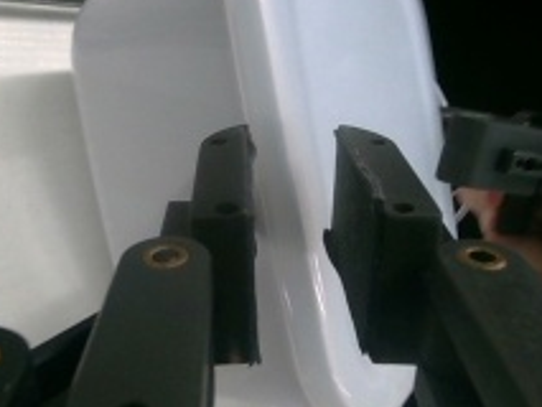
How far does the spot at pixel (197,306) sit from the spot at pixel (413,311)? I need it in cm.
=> Roughly 3.5 cm.
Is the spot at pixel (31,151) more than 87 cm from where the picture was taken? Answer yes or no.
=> no
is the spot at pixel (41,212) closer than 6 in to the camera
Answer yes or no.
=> no
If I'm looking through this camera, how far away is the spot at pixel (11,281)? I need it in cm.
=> Roughly 32.7 cm.
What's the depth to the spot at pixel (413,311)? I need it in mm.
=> Roughly 82 mm from the viewpoint.
